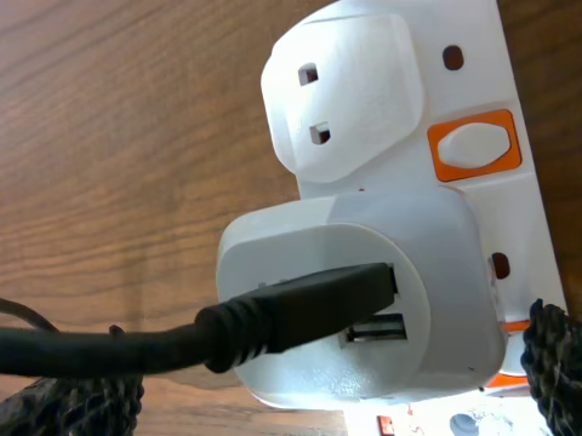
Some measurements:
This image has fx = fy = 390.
the spot at pixel [423, 409] depth: 0.11 m
direct distance the spot at pixel [188, 407]–the spot at pixel [129, 190]: 0.11 m
distance between the spot at pixel [521, 130] and the spot at pixel [295, 82]: 0.06 m
the spot at pixel [423, 409] to the spot at pixel [438, 19] dist: 0.11 m
the spot at pixel [521, 130] distance from lens: 0.10 m
camera range to the spot at pixel [361, 85]: 0.11 m
